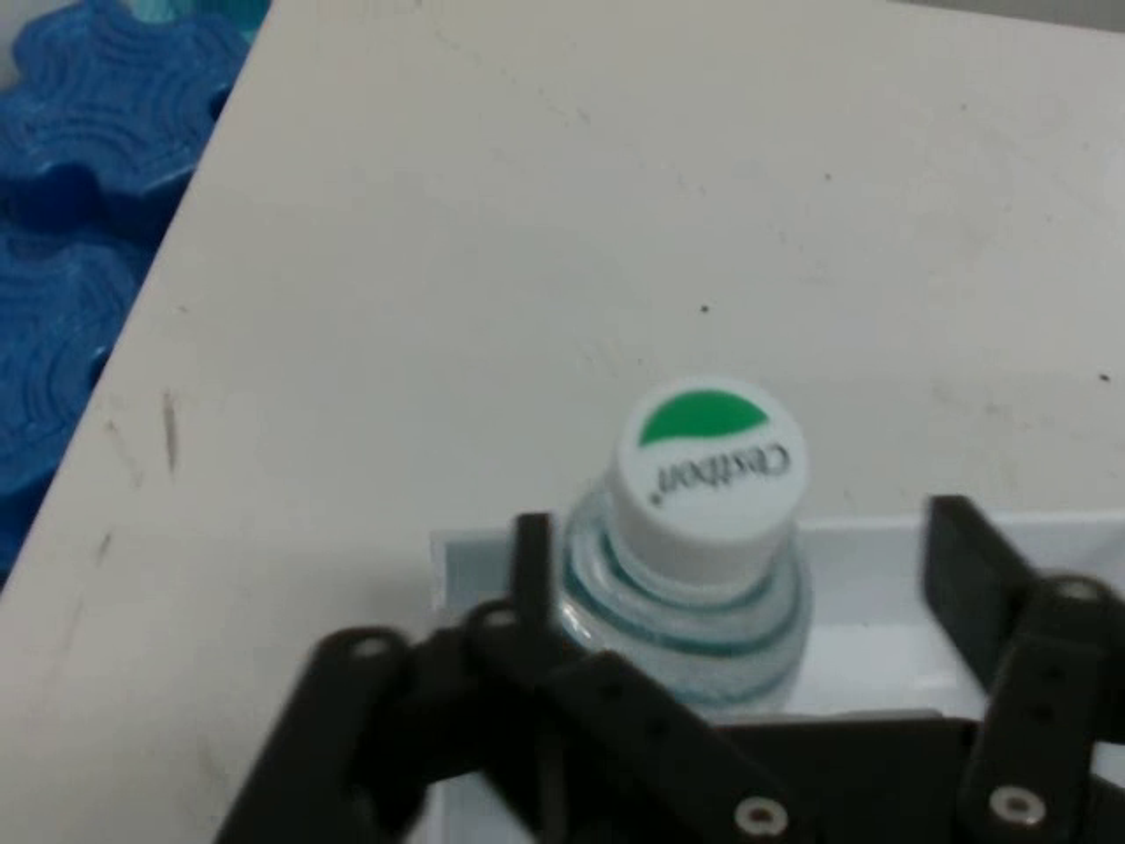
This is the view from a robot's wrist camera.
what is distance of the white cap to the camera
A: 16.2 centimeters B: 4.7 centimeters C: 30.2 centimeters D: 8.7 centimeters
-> A
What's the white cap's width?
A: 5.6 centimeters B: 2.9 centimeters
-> B
